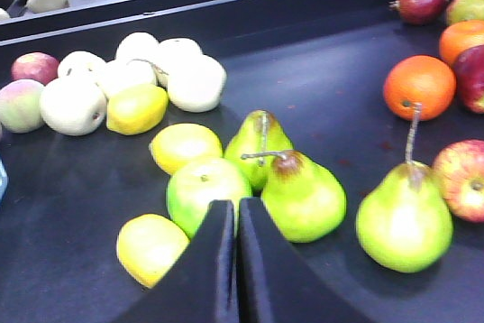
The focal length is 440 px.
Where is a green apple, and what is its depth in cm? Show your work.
Position in the image: (205, 179)
Edge pixels: (168, 209), (246, 177)
Size in pixels = √((246 - 168)² + (209 - 177)²) = 84 px
Actual size ≈ 7.8 cm
Depth = focal length × actual size / size in pixels = 440 × 7.8 / 84 = 40.9 cm
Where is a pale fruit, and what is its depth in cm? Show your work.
Position in the image: (183, 143)
Edge pixels: (152, 156), (215, 133)
Size in pixels = √((215 - 152)² + (156 - 133)²) = 67 px
Actual size ≈ 7.6 cm
Depth = focal length × actual size / size in pixels = 440 × 7.6 / 67 = 49.9 cm
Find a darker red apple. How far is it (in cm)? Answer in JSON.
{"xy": [37, 66], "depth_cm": 71.5}
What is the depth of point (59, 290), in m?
0.416
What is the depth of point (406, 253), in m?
0.352
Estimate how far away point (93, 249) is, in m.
0.454
